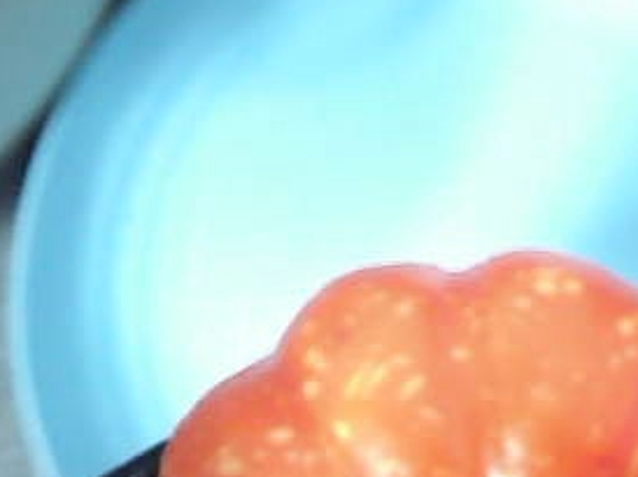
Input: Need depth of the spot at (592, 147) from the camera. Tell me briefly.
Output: It's about 0.247 metres away.
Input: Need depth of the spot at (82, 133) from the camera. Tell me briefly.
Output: It's about 0.251 metres away.
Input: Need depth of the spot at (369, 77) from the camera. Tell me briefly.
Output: It's about 0.258 metres away.
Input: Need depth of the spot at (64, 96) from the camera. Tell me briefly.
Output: It's about 0.247 metres away.
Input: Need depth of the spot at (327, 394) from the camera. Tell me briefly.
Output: It's about 0.100 metres away.
